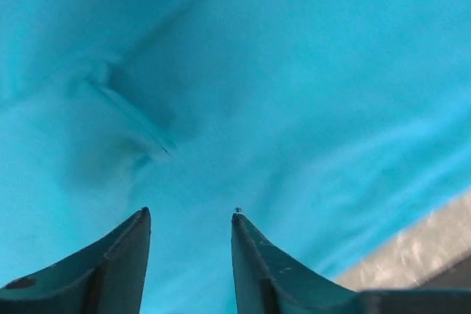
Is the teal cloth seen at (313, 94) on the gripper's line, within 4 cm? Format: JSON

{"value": false}

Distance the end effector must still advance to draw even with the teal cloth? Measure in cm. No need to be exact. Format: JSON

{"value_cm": 8}

